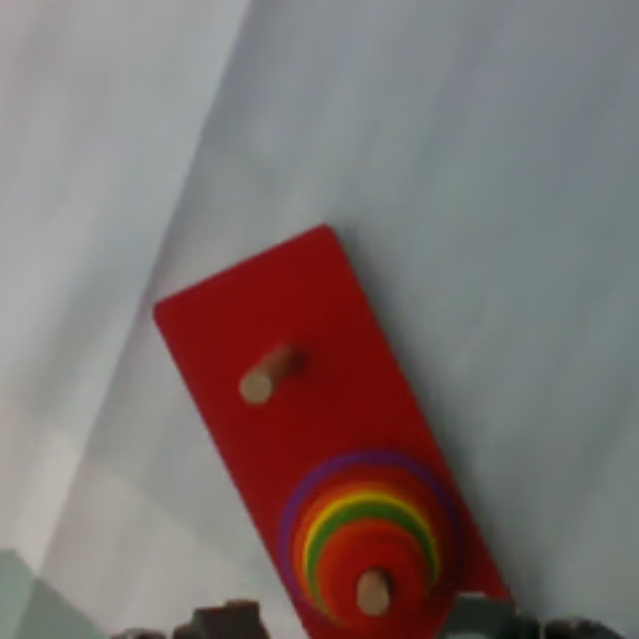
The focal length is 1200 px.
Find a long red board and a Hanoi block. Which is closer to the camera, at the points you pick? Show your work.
Long red board: pixel (311, 300), depth ≈ 35.2 cm
Hanoi block: pixel (351, 557), depth ≈ 30.7 cm
Depths: 30.7 < 35.2
Closer to the camera: Hanoi block
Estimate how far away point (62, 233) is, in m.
0.361
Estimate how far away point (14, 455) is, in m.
0.364
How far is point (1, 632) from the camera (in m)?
0.365
